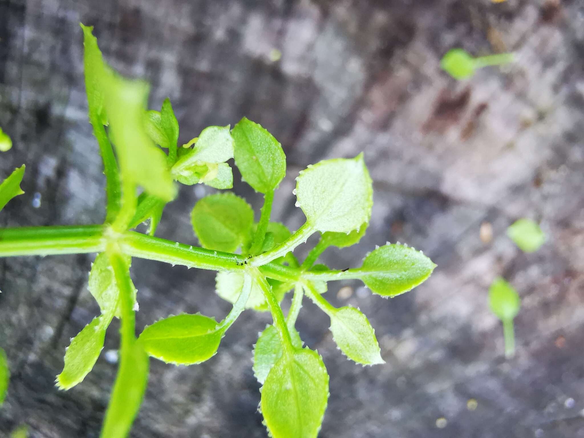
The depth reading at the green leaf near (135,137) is 2.0 inches.
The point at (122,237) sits 2.8 inches from the camera.
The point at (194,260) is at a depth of 2.8 inches.
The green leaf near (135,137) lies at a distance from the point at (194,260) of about 1.0 inches.
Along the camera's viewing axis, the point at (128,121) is 1.9 inches out.
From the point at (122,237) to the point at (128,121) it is 1.0 inches.
